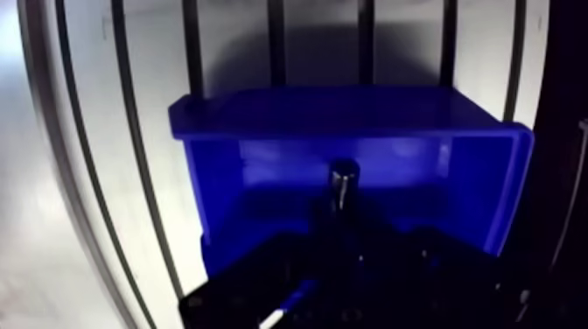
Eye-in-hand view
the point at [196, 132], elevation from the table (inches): 2.8
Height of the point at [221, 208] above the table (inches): 1.0
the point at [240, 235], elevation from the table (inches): 1.0
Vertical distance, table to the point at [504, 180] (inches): 2.7
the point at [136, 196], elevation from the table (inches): 0.0
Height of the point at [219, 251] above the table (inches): 1.6
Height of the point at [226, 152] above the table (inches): 0.7
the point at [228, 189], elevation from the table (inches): 0.7
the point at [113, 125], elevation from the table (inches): 0.0
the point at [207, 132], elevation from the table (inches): 2.8
